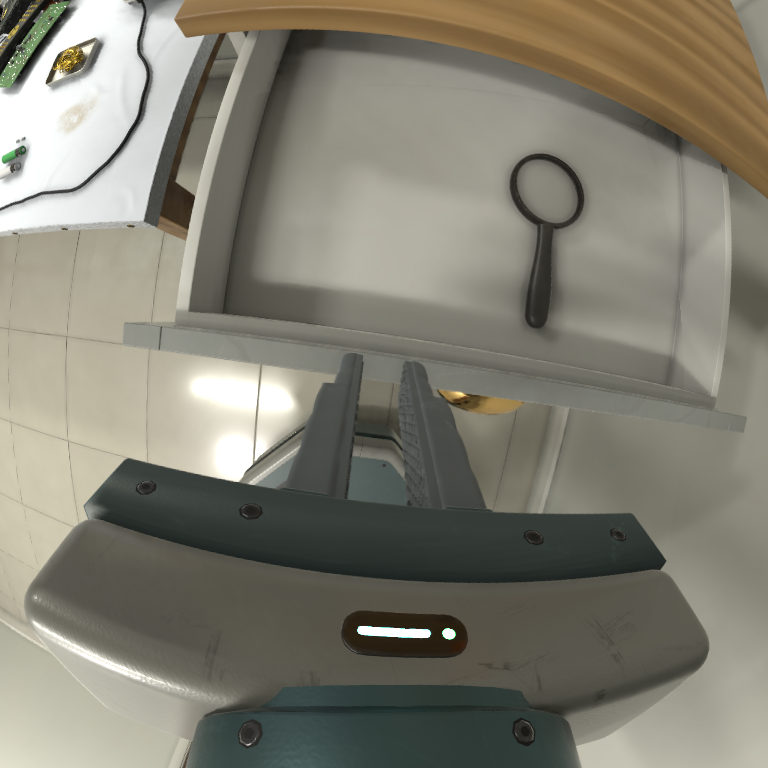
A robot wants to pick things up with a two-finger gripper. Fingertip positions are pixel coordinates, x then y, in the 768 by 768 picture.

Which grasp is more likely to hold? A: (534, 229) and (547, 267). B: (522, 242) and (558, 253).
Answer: B

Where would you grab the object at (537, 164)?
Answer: [[523, 237], [570, 239]]

